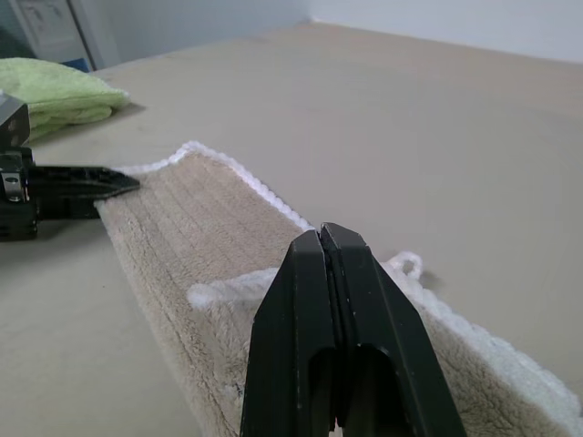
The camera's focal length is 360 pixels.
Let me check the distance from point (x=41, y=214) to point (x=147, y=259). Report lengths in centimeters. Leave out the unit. 9.2
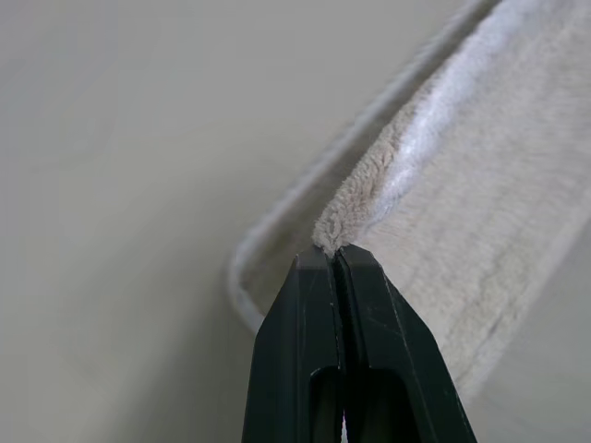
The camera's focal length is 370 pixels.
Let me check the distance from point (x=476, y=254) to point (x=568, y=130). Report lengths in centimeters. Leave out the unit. 8.0
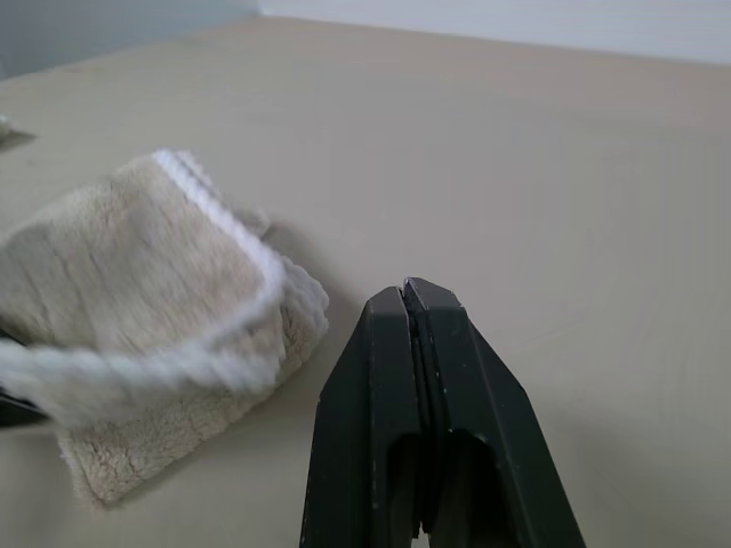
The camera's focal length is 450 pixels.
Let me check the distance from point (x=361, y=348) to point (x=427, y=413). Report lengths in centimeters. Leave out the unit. 1.5
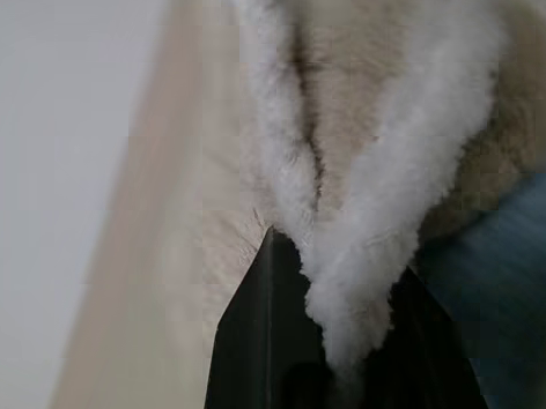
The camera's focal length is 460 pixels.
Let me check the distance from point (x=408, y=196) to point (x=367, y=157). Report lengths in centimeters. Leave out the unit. 0.9
